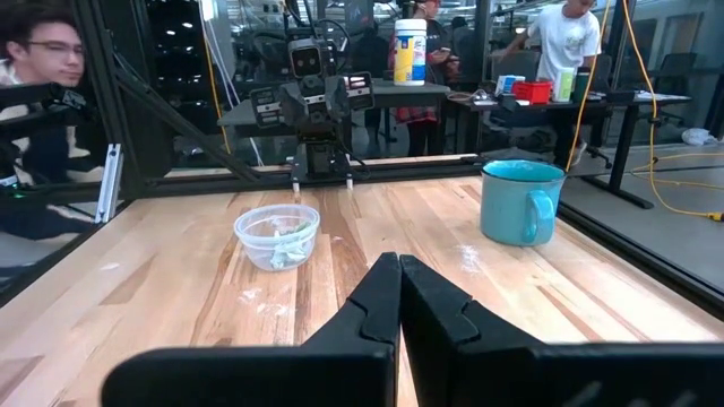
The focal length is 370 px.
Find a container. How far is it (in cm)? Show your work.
Pixel: (411, 27)
Endpoints: (395, 52), (426, 53)
Apparent size = sqrt((426 - 395)^2 + (53 - 52)^2) = 31 px
Physical size: about 10.9 cm
Distance = focal length * physical size / apparent size = 370 * 10.9 / 31 = 130.1 cm
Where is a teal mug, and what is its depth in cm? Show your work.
Pixel: (522, 182)
Endpoints: (482, 197), (556, 208)
Apparent size = sqrt((556 - 482)^2 + (208 - 197)^2) = 75 px
Physical size: about 9.5 cm
Distance = focal length * physical size / apparent size = 370 * 9.5 / 75 = 46.9 cm
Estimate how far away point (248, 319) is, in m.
0.371
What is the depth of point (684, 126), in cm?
372.2
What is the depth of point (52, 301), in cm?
40.3
